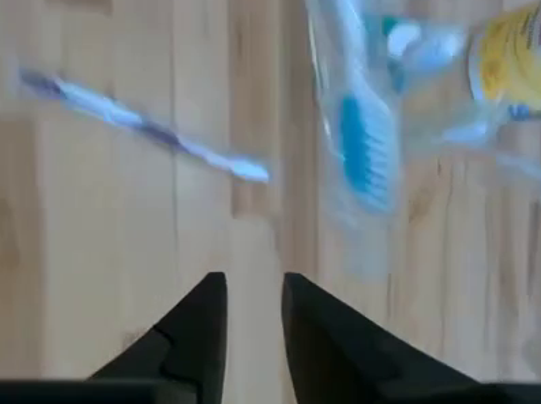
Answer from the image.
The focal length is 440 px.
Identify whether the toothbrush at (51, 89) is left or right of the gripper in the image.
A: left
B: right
A: left

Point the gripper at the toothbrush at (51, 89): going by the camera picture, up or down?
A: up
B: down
A: up

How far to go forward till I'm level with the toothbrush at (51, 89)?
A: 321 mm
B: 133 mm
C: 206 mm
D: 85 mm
C: 206 mm

